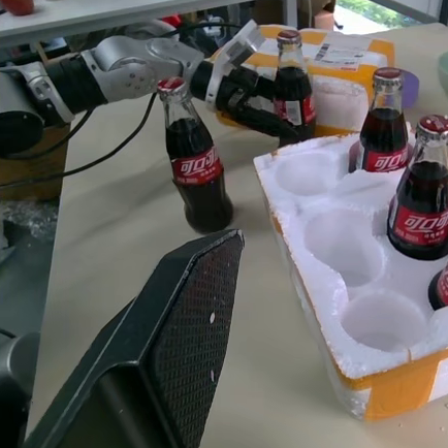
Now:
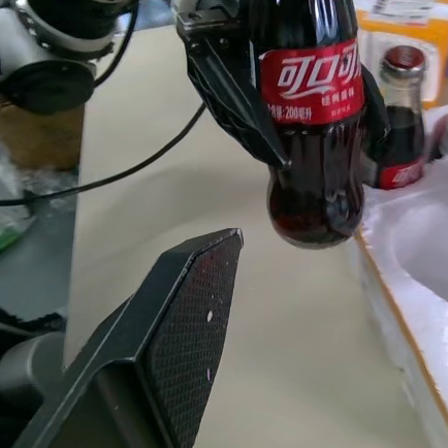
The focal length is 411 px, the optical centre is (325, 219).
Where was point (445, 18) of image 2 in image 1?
[373, 63]
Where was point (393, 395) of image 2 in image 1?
[312, 359]
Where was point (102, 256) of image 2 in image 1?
[78, 259]
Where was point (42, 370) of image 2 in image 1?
[20, 365]
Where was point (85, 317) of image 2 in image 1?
[61, 307]
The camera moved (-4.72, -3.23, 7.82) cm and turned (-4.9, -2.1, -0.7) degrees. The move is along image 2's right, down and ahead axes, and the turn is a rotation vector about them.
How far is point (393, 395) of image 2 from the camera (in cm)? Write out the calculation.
Match in image 1: (312, 359)
Lens distortion: small
Without the rotation = (312, 359) rotated by (4.9, 2.1, 0.7) degrees = (326, 321)
Parallax in y = 321 - 395 = -74 px
Pixels from centre = 321 - 219 = 102 px
Depth = (focal length * move down - pixels from centre * move ahead) / parallax = (411 * (-3.23) - 102 * 7.82) / (-74) = (-1327.53 - 797.64) / (-74) = -2125.17 / (-74) = 28.7 cm
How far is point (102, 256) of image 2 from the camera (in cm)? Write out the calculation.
Match in image 1: (78, 259)
Lens distortion: small
Without the rotation = (78, 259) rotated by (4.9, 2.1, 0.7) degrees = (99, 220)
Parallax in y = 220 - 256 = -36 px
Pixels from centre = 220 - 219 = 1 px
Depth = (focal length * move down - pixels from centre * move ahead) / parallax = (411 * (-3.23) - 1 * 7.82) / (-36) = (-1327.53 - 7.82) / (-36) = -1335.35 / (-36) = 37.1 cm
